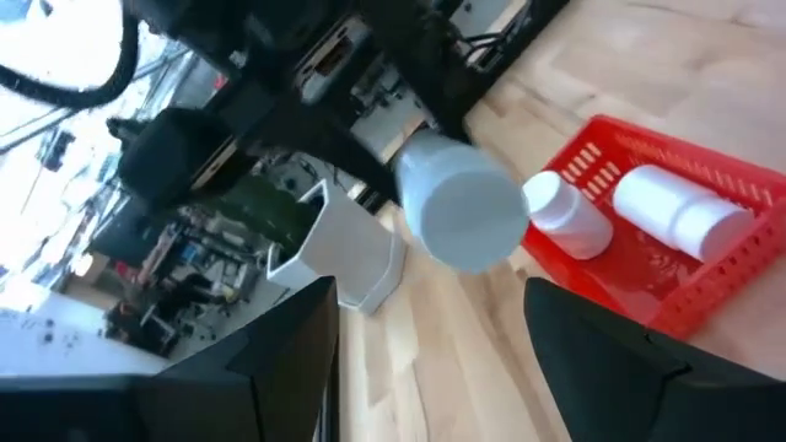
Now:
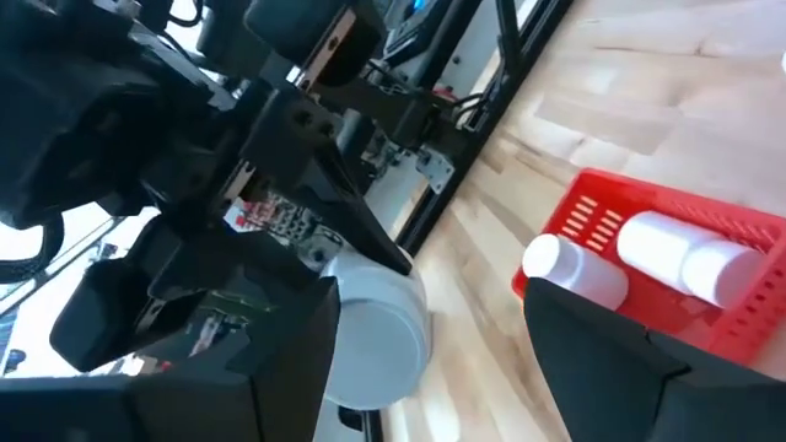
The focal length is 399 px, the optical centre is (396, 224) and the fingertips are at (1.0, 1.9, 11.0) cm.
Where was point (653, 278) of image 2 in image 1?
[642, 230]
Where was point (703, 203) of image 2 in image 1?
[710, 159]
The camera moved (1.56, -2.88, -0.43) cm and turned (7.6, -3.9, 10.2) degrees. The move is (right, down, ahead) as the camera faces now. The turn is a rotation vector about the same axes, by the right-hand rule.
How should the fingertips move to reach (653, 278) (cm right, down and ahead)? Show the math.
Same point in image 1: (642, 230)
Lens distortion: small
Without the rotation = (642, 230) rotated by (-7.6, 3.9, -10.2) degrees = (684, 236)
Parallax in y = 236 - 278 = -42 px
Pixels from centre = 236 - 224 = 12 px
Depth = (focal length · move down - pixels from centre · move ahead) / parallax = (399 · (-2.88) - 12 · (-0.43)) / (-42) = (-1149.12 - (-5.16)) / (-42) = -1143.96 / (-42) = 27.2 cm
Right of the camera ≈ 17.8 cm
Down from the camera ≈ 3.7 cm
From the fingertips = (right, down, depth) - fingertips = (17.8, 3.7, 27.2) - (1.0, 1.9, 11.0) = (16.8, 1.8, 16.2) cm
If I closed now, would that point be between the fingertips? no
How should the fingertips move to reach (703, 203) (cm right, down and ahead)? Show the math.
Same point in image 1: (710, 159)
Lens distortion: small
Without the rotation = (710, 159) rotated by (-7.6, 3.9, -10.2) degrees = (736, 151)
Parallax in y = 151 - 203 = -52 px
Pixels from centre = 151 - 224 = -73 px
Depth = (focal length · move down - pixels from centre · move ahead) / parallax = (399 · (-2.88) - (-73) · (-0.43)) / (-52) = (-1149.12 - 31.39) / (-52) = -1180.51 / (-52) = 22.7 cm
Right of the camera ≈ 17.7 cm
Down from the camera ≈ -1.2 cm
From the fingertips = (right, down, depth) - fingertips = (17.7, -1.2, 22.7) - (1.0, 1.9, 11.0) = (16.7, -3.1, 11.7) cm
If I closed now, would that point be between the fingertips? no
